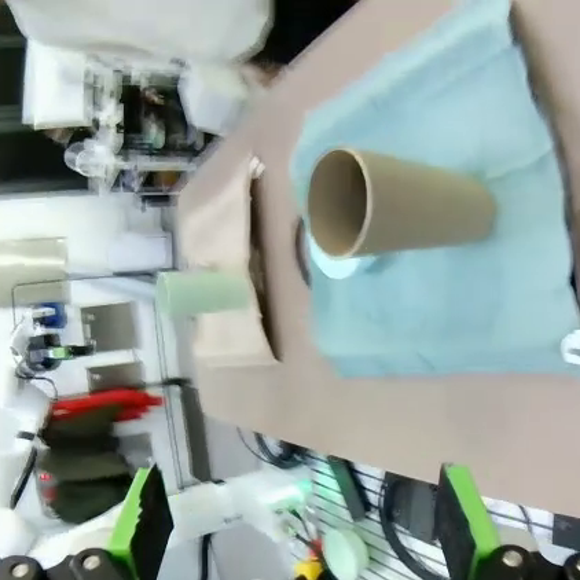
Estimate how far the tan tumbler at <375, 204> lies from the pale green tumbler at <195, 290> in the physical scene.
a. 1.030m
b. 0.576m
b
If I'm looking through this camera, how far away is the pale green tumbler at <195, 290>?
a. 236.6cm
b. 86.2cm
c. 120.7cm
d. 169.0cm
b
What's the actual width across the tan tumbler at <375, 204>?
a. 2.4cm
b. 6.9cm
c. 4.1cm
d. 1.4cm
b
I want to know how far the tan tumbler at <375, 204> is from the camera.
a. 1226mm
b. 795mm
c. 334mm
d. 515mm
c
